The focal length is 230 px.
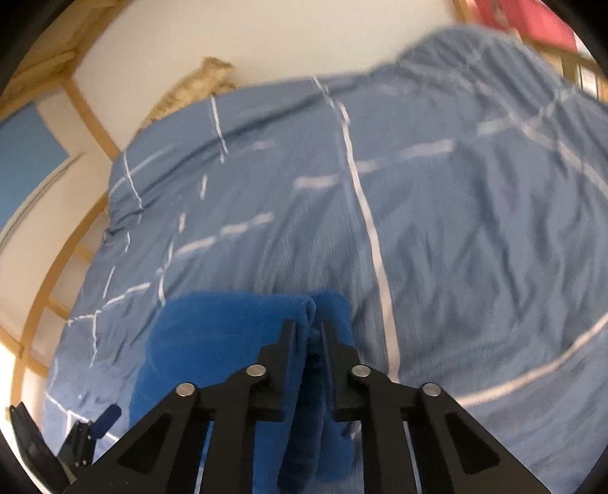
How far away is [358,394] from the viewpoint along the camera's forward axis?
0.227 ft

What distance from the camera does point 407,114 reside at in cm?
32.1

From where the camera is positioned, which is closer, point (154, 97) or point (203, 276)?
point (203, 276)

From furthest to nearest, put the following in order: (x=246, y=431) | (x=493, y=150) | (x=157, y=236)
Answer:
(x=157, y=236) → (x=493, y=150) → (x=246, y=431)

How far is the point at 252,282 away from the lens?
25.0 centimetres

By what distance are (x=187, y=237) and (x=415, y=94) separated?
0.520 metres

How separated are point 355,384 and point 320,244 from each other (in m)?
0.180

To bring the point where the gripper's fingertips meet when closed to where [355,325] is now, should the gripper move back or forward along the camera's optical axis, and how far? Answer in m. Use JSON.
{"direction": "forward", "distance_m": 0.051}

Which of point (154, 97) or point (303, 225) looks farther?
point (154, 97)

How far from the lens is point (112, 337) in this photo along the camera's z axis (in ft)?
1.068

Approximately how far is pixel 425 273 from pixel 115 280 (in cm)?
61.3

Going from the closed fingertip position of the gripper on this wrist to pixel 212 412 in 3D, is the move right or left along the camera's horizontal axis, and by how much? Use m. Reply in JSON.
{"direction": "left", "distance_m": 0.032}

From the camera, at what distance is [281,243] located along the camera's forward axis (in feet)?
0.864

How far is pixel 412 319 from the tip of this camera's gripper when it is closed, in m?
0.084

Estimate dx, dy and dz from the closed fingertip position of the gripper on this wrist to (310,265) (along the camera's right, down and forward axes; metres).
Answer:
(0.002, -0.033, 0.101)

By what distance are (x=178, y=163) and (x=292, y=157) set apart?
44.1 centimetres

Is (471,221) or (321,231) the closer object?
(471,221)

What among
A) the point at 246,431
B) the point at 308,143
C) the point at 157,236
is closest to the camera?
the point at 246,431

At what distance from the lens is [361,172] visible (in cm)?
28.6

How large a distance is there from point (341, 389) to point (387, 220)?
0.192 meters

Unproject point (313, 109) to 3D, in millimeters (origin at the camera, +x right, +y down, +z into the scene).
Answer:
(17, -418, 547)

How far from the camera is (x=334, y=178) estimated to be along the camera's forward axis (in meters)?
0.294

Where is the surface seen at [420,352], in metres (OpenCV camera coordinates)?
(0.079, 0.063, 0.141)

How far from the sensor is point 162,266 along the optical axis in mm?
332

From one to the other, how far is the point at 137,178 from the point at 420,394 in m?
0.832

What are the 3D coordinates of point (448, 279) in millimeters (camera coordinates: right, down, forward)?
(113, 14, 163)

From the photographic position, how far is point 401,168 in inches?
10.41
